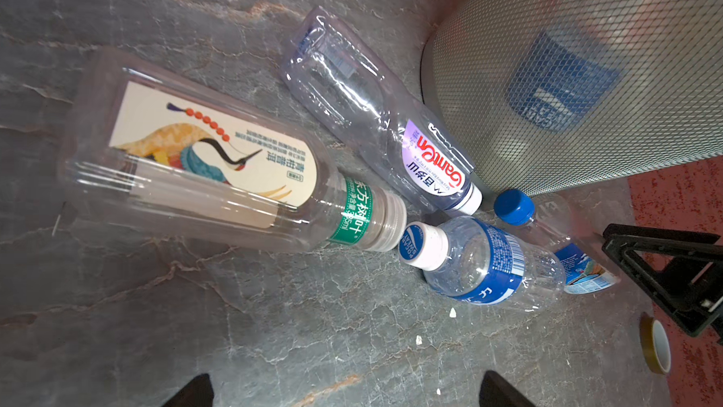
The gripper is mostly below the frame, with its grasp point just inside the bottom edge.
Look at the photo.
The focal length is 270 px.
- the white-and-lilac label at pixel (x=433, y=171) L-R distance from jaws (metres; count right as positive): +0.066
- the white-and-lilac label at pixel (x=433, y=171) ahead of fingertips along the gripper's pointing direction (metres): 0.134
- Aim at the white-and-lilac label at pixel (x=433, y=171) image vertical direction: up
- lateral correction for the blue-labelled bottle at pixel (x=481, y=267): right
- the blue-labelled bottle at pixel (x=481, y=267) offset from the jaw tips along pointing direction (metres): 0.098
